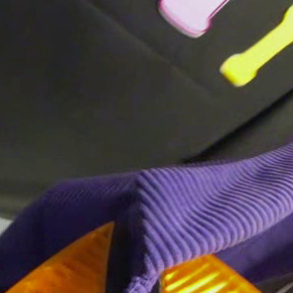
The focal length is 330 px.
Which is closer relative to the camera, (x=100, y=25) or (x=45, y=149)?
(x=100, y=25)

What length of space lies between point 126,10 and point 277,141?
78.9 centimetres

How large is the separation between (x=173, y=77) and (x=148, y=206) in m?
0.654

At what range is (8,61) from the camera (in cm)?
56.8

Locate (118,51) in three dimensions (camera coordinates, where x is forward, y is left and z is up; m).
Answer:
(0.636, 0.058, 0.220)

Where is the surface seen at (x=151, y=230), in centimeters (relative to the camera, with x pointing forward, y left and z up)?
(12.9, -0.2, -3.9)

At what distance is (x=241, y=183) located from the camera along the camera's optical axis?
15.3 centimetres

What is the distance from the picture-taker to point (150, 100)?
0.793m

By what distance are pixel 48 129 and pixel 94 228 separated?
65.8 centimetres

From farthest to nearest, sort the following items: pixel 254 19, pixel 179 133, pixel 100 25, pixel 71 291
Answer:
pixel 179 133 → pixel 254 19 → pixel 100 25 → pixel 71 291

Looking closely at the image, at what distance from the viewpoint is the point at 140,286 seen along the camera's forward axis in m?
0.114

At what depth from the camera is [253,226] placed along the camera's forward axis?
5.39 inches

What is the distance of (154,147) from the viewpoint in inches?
38.60

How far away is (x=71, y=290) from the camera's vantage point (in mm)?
110

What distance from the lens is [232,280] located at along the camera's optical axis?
4.54 inches

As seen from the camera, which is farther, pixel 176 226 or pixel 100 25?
pixel 100 25

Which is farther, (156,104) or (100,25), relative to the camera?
(156,104)

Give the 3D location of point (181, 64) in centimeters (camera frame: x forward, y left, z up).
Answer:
(72.2, -8.3, 21.5)

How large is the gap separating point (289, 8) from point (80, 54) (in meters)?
0.534

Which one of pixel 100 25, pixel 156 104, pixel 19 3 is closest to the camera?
pixel 19 3

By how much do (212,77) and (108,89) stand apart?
274mm

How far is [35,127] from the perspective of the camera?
75.4cm

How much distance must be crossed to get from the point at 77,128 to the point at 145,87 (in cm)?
21.0
